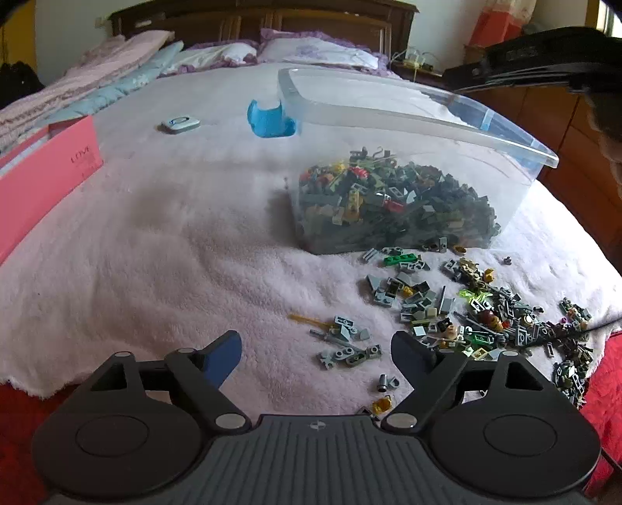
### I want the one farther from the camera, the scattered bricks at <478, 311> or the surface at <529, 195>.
surface at <529, 195>

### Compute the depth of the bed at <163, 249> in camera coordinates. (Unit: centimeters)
24.6

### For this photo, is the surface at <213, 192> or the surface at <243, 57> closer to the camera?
surface at <213, 192>

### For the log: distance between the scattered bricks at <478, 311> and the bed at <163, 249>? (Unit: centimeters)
29.3

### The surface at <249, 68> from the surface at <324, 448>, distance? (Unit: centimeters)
141.0

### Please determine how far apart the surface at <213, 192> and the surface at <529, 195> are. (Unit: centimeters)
53.7

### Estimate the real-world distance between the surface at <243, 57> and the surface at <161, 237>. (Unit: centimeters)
140.0

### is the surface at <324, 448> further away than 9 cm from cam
no

